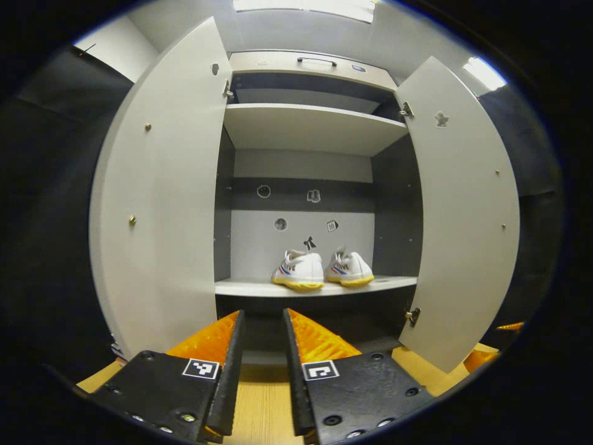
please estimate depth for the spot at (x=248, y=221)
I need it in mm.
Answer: 606
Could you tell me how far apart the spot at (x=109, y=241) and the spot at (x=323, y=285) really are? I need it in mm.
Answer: 323
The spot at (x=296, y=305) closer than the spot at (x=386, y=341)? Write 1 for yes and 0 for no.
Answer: 0
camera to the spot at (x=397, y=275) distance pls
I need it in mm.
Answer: 492
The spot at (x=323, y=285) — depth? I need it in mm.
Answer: 335
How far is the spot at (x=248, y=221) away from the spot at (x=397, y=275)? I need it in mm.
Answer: 487
